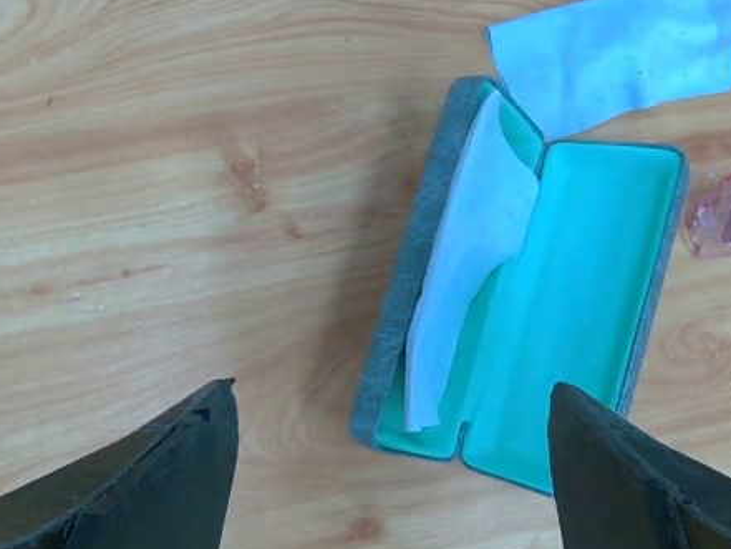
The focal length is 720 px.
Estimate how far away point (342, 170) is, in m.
0.338
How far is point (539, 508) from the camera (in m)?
0.348
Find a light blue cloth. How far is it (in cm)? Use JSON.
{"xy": [620, 52], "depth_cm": 35.1}
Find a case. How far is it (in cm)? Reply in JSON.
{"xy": [567, 301], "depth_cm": 32.4}
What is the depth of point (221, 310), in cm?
32.6
